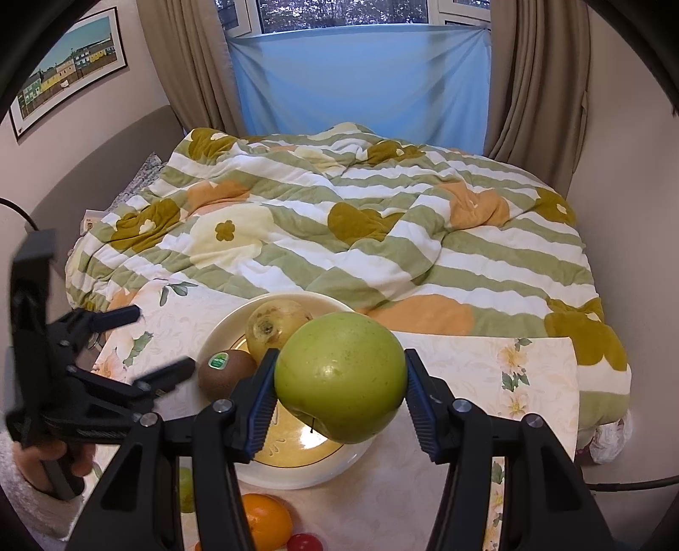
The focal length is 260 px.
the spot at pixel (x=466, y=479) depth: 4 cm
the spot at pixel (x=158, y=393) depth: 12 cm
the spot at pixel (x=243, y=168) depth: 75 cm
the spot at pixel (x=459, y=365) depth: 25 cm
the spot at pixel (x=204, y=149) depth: 84 cm
